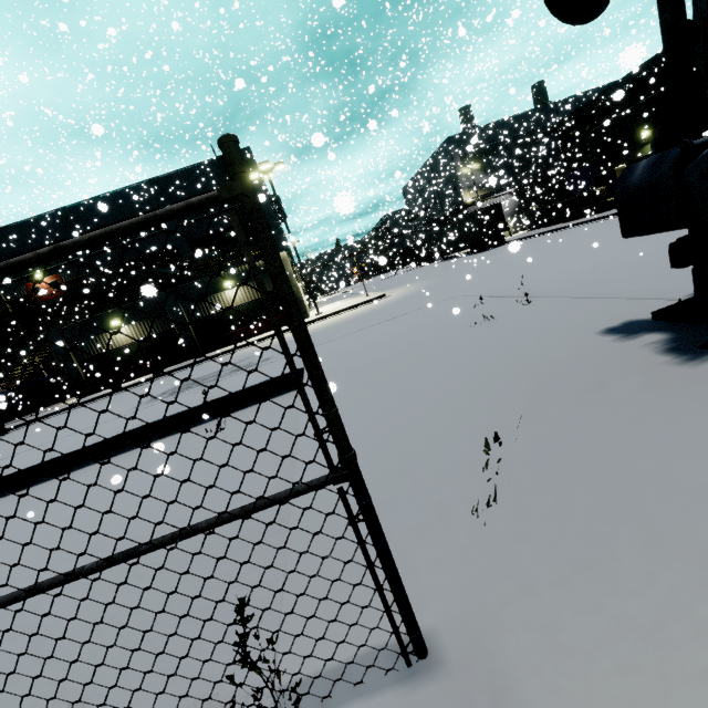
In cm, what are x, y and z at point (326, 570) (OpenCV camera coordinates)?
(-16, 130, 212)

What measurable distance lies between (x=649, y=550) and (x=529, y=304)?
589 cm

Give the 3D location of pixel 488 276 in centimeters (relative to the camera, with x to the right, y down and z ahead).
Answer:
(592, -344, 1560)

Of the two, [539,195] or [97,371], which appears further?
[539,195]

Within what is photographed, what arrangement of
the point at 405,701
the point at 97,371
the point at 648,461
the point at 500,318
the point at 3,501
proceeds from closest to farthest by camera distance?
the point at 405,701 < the point at 648,461 < the point at 500,318 < the point at 3,501 < the point at 97,371

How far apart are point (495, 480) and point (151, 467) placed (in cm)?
653

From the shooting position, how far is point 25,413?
79.9 ft

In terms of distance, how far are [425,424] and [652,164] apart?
3217 millimetres

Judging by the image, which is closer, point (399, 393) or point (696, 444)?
point (696, 444)

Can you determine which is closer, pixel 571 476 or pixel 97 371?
pixel 571 476

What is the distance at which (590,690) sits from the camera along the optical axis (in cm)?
120

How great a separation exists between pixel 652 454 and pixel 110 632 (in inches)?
147

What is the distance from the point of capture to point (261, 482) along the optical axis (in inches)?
178

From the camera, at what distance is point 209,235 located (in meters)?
31.4

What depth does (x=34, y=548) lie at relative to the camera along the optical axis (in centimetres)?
498

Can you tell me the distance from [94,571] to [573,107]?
66846mm

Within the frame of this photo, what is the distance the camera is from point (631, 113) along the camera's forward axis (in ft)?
85.1

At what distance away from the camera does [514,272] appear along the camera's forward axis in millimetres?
13773

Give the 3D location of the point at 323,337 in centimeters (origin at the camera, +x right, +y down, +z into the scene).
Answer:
(-124, -65, 1438)

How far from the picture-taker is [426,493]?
2.50 metres

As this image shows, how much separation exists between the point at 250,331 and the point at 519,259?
17.7 meters

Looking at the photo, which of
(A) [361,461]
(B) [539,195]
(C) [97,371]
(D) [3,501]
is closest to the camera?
(A) [361,461]

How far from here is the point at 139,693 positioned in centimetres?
192
